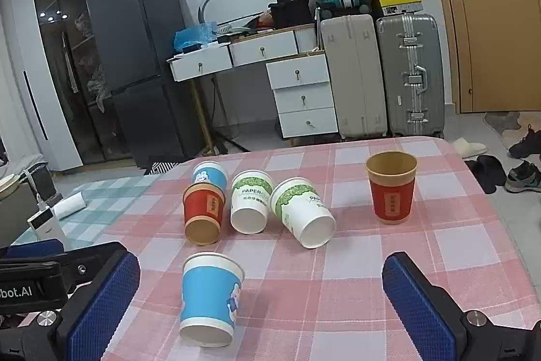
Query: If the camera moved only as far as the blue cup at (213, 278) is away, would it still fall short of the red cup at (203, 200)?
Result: yes
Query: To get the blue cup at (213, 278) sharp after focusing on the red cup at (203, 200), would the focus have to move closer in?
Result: yes
